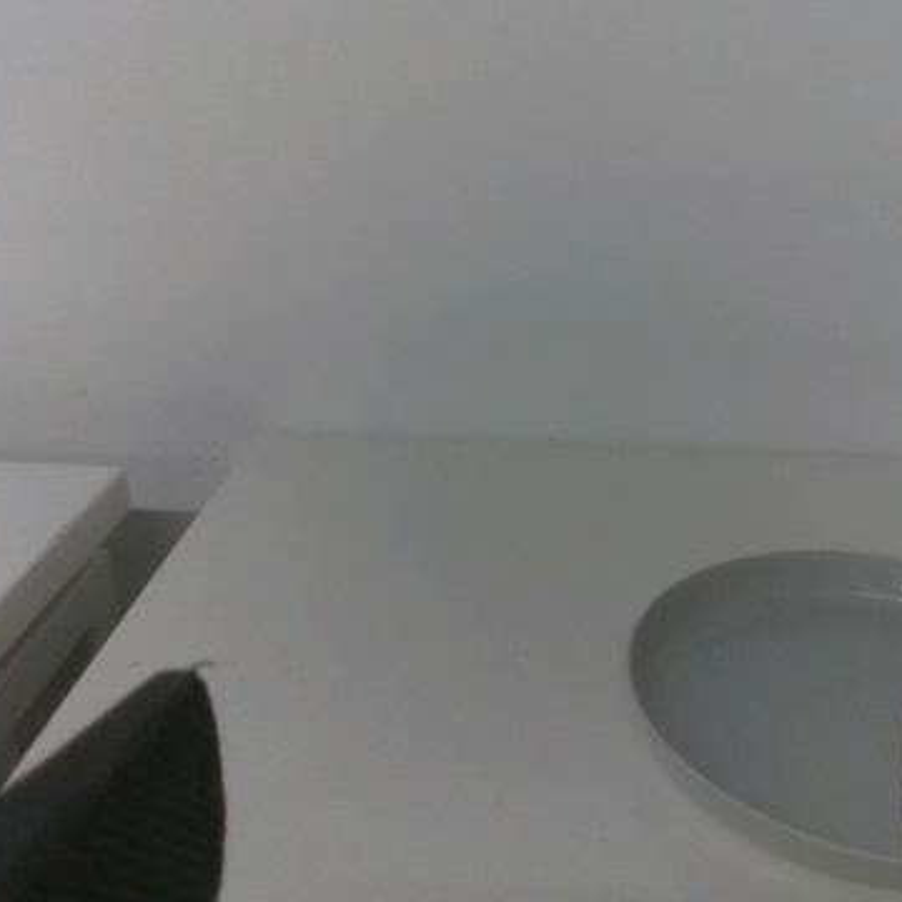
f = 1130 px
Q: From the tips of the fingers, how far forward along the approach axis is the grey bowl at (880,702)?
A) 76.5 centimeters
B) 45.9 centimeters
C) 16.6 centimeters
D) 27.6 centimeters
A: D
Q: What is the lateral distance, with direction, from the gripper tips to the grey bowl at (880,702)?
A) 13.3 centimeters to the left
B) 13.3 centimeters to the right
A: B
